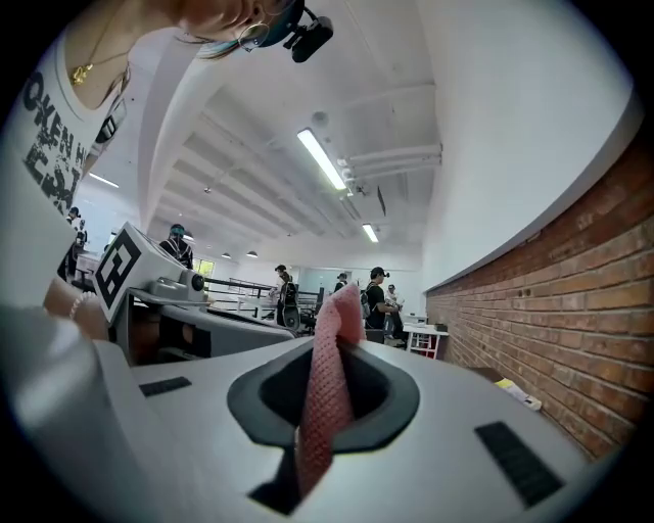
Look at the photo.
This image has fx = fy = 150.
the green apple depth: No green apple in this image
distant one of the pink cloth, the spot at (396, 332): The spot at (396, 332)
